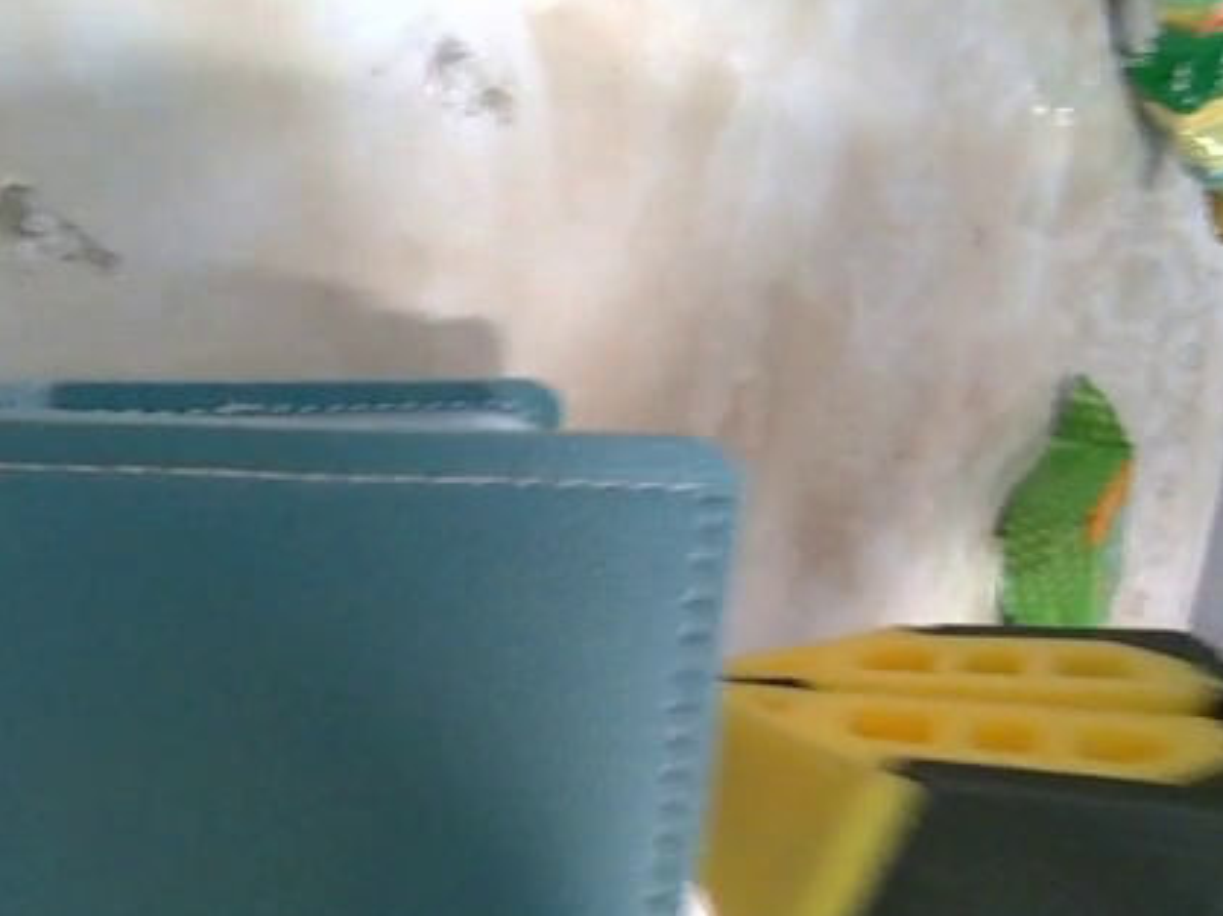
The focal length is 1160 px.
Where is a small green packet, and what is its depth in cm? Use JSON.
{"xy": [1066, 513], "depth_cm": 27.6}
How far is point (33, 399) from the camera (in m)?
0.100
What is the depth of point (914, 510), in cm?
24.4
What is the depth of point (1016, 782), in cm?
11.3
